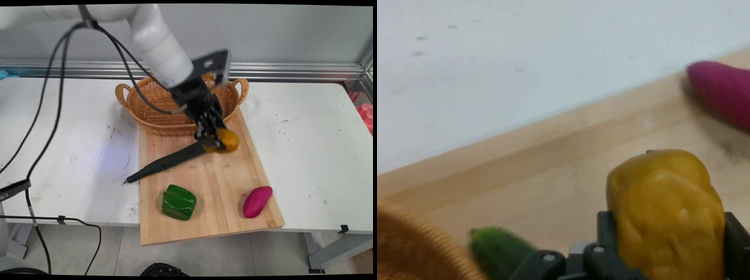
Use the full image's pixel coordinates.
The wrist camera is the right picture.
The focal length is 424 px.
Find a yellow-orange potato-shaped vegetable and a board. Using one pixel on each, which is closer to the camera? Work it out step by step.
Yellow-orange potato-shaped vegetable: pixel (668, 220), depth ≈ 15.9 cm
Board: pixel (552, 171), depth ≈ 34.6 cm
Depths: 15.9 < 34.6
Closer: yellow-orange potato-shaped vegetable
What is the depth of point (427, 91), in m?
0.386
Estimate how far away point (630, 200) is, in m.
0.165
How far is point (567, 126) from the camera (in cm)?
35.8
